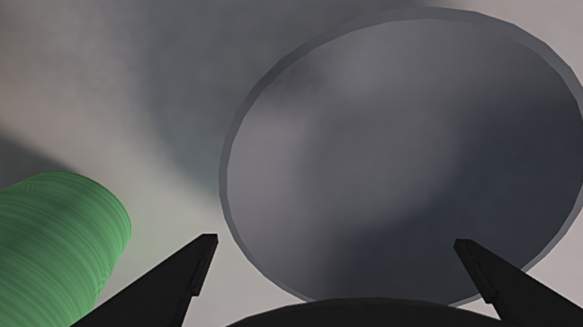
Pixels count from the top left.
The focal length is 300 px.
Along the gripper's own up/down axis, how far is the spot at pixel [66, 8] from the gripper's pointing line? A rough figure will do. 0.07 m up in the wrist view.
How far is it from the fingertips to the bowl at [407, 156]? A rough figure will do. Close to 0.05 m.
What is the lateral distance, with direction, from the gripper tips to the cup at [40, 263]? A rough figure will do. 0.10 m left.
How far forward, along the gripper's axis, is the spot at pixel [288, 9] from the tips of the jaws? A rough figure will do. About 0.04 m along the axis.
